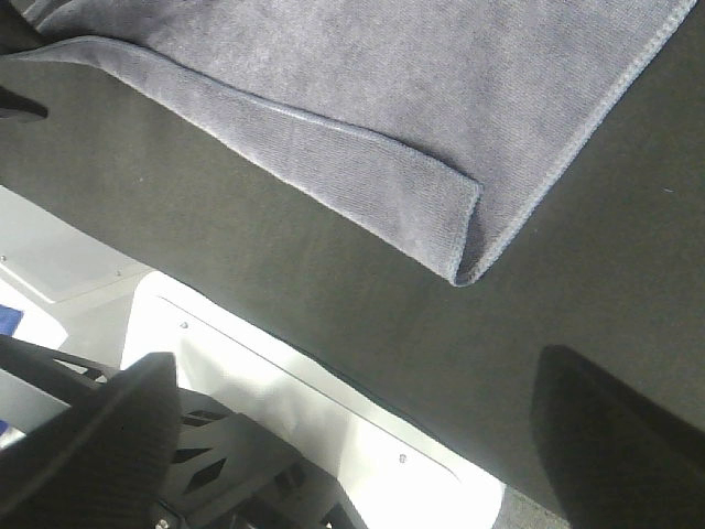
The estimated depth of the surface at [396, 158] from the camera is 302 mm.
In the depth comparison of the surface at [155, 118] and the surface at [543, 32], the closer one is the surface at [543, 32].
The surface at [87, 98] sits 389 mm from the camera.
